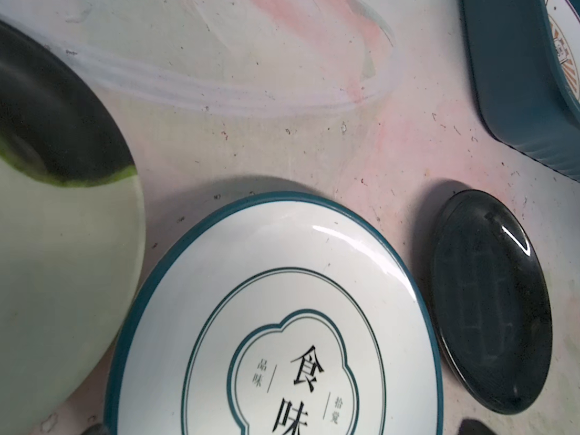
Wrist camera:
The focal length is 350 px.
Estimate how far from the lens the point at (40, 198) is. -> 14.0 cm
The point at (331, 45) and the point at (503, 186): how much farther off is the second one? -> 8.4 cm
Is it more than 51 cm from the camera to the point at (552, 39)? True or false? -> False
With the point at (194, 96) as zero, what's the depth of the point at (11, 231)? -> -5.8 cm
